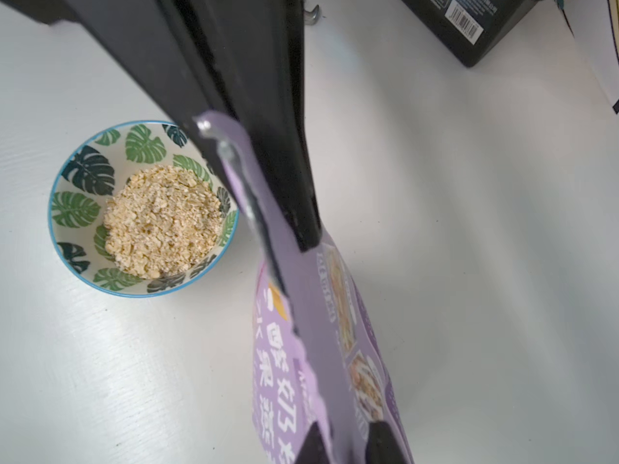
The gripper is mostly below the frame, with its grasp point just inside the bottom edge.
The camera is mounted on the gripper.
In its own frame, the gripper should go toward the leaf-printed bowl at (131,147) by 16.8 centimeters left and 4.2 centimeters up.
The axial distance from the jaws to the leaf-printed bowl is 19.1 centimeters.
